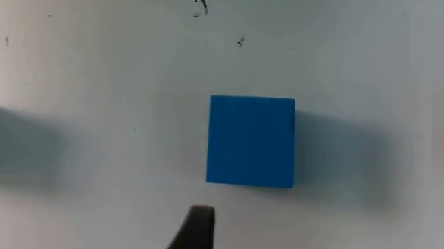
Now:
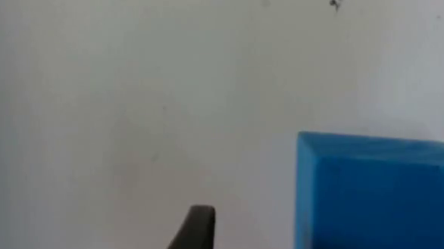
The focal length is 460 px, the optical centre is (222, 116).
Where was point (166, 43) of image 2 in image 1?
[155, 63]
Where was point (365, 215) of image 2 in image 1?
[234, 121]
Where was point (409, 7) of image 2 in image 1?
[276, 45]
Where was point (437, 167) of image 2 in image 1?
[264, 99]
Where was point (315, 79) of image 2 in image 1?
[230, 80]
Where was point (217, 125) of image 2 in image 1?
[180, 105]
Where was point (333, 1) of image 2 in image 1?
[238, 42]
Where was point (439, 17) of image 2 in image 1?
[290, 49]
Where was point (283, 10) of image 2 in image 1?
[214, 46]
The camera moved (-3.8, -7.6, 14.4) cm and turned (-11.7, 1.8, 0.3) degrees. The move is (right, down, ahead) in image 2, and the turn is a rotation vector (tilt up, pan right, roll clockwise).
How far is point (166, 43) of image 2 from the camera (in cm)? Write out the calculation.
Match in image 1: (155, 63)
Lens distortion: small
Without the rotation = (155, 63) rotated by (11.7, -1.8, -0.3) degrees = (136, -36)
Shift in y = -36 - 43 = -79 px
Pixels from centre = -36 - 116 = -152 px
Depth = (focal length * move down - pixels from centre * move ahead) / shift = (460 * (-7.6) - (-152) * 14.4) / (-79) = (-3496 - (-2188.8)) / (-79) = -1307.2 / (-79) = 16.5 cm
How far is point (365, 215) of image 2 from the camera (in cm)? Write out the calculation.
Match in image 1: (234, 121)
Lens distortion: small
Without the rotation = (234, 121) rotated by (11.7, -1.8, -0.3) degrees = (219, 26)
Shift in y = 26 - 215 = -189 px
Pixels from centre = 26 - 116 = -90 px
Depth = (focal length * move down - pixels from centre * move ahead) / shift = (460 * (-7.6) - (-90) * 14.4) / (-189) = (-3496 - (-1296)) / (-189) = -2200 / (-189) = 11.6 cm
